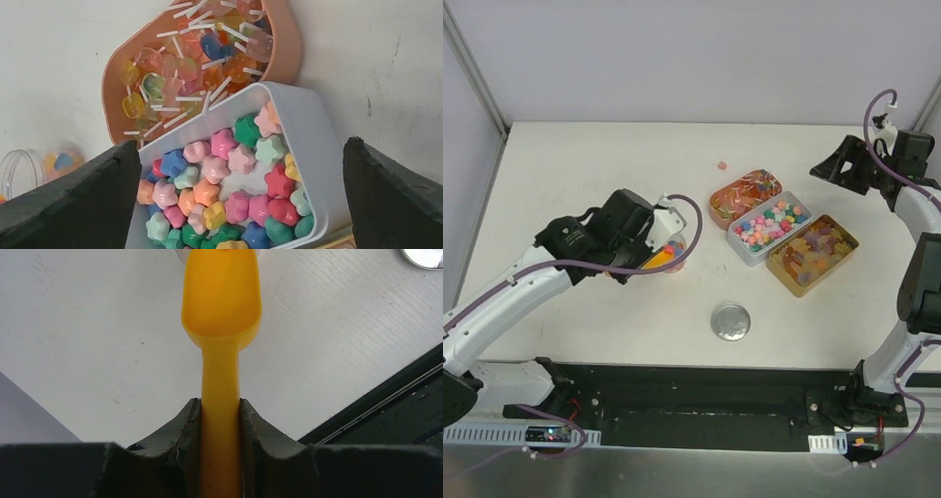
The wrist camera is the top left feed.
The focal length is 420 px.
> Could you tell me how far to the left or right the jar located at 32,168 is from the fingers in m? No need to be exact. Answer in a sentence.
The lateral offset of the jar located at 32,168 from the gripper fingertips is 0.22 metres to the left.
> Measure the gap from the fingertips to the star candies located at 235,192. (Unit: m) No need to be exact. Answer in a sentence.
The star candies located at 235,192 are located 0.18 metres from the end effector's fingertips.
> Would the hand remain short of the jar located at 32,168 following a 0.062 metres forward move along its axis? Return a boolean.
true
